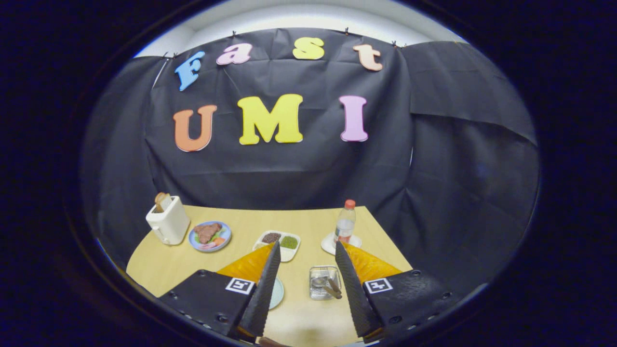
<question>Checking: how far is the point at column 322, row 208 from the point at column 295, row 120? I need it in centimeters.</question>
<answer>It's about 59.6 centimeters.</answer>
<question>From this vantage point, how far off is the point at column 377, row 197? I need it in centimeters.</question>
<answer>I'd estimate 91.3 centimeters.</answer>
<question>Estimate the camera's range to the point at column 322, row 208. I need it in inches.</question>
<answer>Estimated at 36.2 inches.</answer>
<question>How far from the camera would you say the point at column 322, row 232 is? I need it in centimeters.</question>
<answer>Looks like 61.3 centimeters.</answer>
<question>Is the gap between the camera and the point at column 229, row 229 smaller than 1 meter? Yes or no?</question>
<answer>Yes.</answer>
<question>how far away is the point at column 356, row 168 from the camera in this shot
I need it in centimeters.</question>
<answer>Roughly 87.9 centimeters from the viewpoint.</answer>
